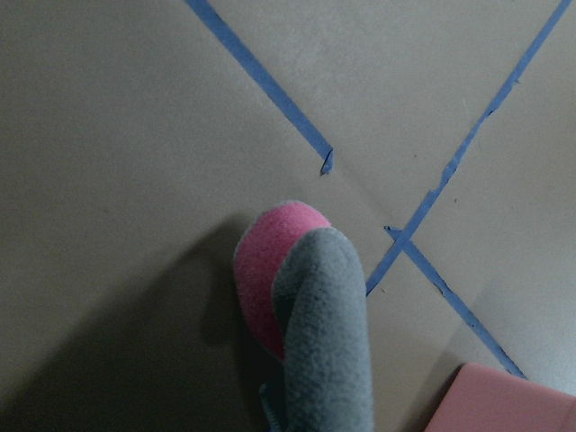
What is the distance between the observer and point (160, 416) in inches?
8.95

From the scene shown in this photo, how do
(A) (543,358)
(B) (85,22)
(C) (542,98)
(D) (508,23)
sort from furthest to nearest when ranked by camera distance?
(A) (543,358) → (C) (542,98) → (D) (508,23) → (B) (85,22)

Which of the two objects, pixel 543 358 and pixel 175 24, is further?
pixel 543 358

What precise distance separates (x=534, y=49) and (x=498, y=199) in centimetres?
13.4

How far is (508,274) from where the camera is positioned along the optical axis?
36.5cm

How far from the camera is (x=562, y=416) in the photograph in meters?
0.27

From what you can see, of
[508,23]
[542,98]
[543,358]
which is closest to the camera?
[508,23]

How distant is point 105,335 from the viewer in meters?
0.21

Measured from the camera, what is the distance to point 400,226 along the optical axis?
30.0 cm

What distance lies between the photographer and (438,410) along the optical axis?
324 mm

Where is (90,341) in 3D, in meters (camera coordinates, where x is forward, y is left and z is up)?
(0.207, 0.099, -0.063)

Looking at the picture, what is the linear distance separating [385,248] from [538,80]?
0.22 m

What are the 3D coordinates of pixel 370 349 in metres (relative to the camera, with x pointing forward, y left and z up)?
(0.296, -0.058, -0.096)

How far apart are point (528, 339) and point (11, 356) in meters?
0.41

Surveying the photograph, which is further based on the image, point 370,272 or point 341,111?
point 370,272

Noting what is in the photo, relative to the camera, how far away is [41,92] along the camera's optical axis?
18.9 cm

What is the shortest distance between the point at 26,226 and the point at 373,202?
0.20 metres

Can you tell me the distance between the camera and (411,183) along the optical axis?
0.990ft

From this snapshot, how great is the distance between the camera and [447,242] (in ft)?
1.07

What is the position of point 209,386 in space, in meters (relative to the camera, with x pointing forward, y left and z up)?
(0.240, 0.046, -0.099)

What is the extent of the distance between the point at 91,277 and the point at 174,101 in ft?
0.32

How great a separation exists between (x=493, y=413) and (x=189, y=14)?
1.066 feet

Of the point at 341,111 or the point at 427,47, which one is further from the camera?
the point at 427,47
